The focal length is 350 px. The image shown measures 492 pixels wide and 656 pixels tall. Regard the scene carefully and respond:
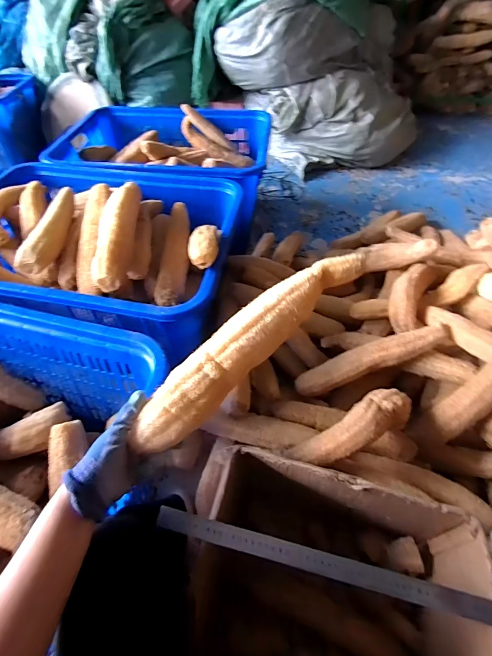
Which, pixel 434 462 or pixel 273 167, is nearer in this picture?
pixel 434 462

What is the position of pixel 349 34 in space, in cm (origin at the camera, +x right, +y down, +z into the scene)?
(52.1, -148.3, 166.8)

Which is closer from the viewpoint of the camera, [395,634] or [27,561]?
[27,561]

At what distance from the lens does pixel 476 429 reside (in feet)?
2.855

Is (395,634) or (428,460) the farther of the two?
(428,460)

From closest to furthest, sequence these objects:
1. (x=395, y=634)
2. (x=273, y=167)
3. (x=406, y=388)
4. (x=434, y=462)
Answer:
(x=395, y=634) → (x=434, y=462) → (x=406, y=388) → (x=273, y=167)

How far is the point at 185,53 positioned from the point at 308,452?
2.115m

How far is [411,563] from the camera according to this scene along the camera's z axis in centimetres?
69.1

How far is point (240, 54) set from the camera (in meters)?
1.633

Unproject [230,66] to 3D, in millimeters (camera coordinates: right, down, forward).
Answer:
(-82, -1375, 1723)

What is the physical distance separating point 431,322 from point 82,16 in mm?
2322

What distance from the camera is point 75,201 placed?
1.048 metres

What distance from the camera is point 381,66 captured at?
1.906 m

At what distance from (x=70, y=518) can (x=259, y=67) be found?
1.969m

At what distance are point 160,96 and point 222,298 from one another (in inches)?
61.05

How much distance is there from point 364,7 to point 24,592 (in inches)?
96.87

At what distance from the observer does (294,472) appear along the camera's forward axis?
2.099 ft

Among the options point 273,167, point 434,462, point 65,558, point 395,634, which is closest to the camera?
point 65,558

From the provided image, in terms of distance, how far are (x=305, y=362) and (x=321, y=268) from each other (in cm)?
52.4

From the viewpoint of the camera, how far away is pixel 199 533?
561 millimetres

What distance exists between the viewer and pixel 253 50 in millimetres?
1590

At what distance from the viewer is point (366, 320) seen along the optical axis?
3.357 feet

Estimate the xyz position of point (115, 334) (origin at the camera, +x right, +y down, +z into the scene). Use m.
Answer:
(-0.262, 0.011, 0.698)
